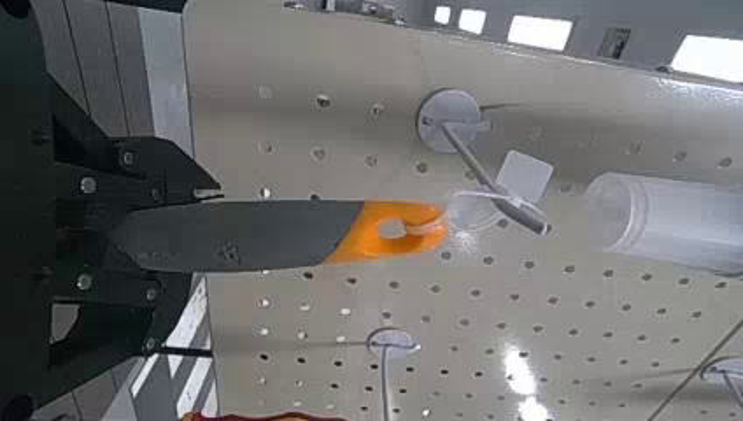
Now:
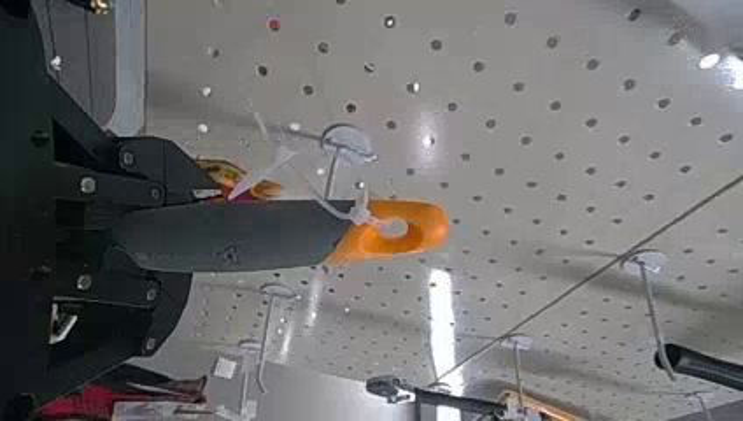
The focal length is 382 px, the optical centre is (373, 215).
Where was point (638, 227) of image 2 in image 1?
[700, 340]
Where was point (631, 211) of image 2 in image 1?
[684, 330]
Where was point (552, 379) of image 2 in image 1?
out of view
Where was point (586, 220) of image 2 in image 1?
[642, 347]
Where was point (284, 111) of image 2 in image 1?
[330, 331]
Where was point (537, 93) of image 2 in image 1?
[548, 266]
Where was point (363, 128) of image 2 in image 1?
[402, 327]
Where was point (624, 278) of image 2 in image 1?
[710, 388]
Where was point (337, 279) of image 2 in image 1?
out of view
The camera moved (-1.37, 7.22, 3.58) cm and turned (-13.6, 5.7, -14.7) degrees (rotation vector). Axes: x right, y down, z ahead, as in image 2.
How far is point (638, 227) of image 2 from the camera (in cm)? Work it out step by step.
In image 1: (700, 340)
Lens distortion: small
With the camera's turn undone = (700, 340) rotated by (13.6, -5.7, 14.7) degrees = (596, 304)
Disparity in y = 304 - 227 = 77 px
Pixels from centre = 304 - 215 = 89 px
Depth = (focal length · move down - pixels from centre · move ahead) / disparity = (382 · 7.22 - 89 · 3.58) / 77 = (2758.04 - 318.62) / 77 = 2439.42 / 77 = 31.7 cm
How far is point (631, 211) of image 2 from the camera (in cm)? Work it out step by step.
In image 1: (684, 330)
Lens distortion: small
With the camera's turn undone = (684, 330) rotated by (13.6, -5.7, 14.7) degrees = (587, 293)
Disparity in y = 293 - 211 = 82 px
Pixels from centre = 293 - 215 = 78 px
Depth = (focal length · move down - pixels from centre · move ahead) / disparity = (382 · 7.22 - 78 · 3.58) / 82 = (2758.04 - 279.24) / 82 = 2478.8 / 82 = 30.2 cm
